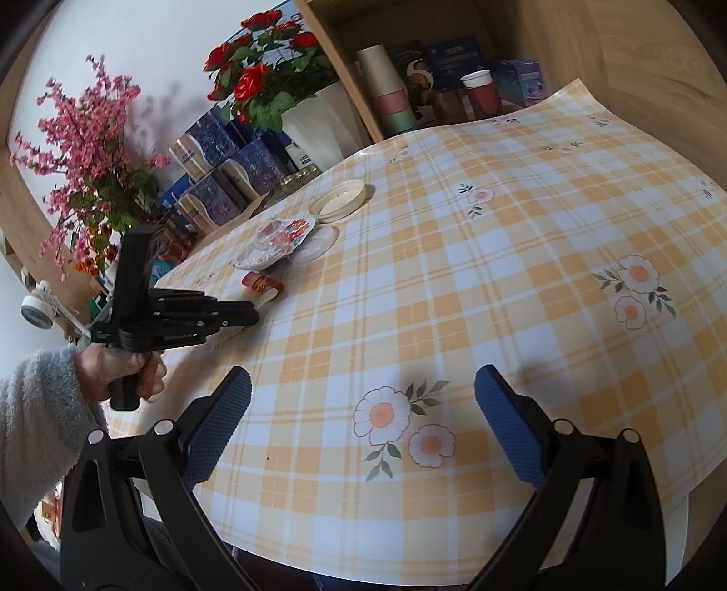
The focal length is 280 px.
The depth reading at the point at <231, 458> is eighteen centimetres.
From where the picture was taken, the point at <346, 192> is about forty-one centimetres away.
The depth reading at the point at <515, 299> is seventeen centimetres.
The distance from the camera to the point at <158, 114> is sixty-eight centimetres.
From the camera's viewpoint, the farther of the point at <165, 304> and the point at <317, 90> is the point at <317, 90>.
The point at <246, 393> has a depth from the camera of ten centimetres.
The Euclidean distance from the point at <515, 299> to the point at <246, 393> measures seventeen centimetres.
